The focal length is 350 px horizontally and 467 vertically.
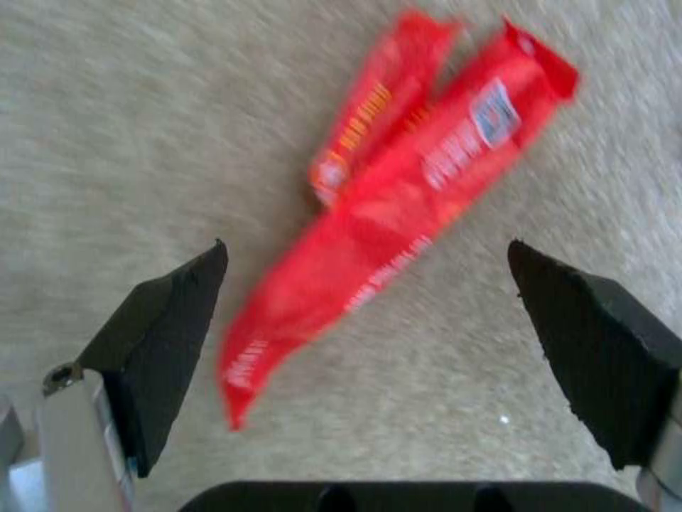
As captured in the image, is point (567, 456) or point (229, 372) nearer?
point (229, 372)

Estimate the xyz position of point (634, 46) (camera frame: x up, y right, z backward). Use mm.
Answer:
(86, 160, -189)

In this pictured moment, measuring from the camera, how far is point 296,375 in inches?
8.15

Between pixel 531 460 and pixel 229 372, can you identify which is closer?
pixel 229 372

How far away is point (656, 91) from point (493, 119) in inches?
4.16

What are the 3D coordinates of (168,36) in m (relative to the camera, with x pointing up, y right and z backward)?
(0.092, -0.099, -0.191)

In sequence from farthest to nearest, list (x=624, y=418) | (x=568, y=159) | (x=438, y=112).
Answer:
(x=568, y=159) > (x=438, y=112) > (x=624, y=418)

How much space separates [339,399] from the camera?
0.682ft

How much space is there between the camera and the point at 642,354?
75 millimetres

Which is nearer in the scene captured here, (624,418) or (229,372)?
(624,418)

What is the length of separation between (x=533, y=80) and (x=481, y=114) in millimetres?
28

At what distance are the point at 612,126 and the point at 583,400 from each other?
157 millimetres

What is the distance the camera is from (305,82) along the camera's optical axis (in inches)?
7.59

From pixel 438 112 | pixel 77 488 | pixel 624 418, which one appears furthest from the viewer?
pixel 438 112

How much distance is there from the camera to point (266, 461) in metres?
0.21

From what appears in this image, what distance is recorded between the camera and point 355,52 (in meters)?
0.19

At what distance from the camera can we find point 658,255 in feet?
0.65

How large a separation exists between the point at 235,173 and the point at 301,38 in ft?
0.22

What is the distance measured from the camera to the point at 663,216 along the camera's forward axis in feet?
0.65

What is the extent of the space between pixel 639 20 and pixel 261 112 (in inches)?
8.32

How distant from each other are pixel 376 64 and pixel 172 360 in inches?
5.37

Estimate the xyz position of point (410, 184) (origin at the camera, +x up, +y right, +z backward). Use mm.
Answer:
(25, 32, -167)

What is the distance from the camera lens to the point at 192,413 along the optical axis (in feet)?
0.69
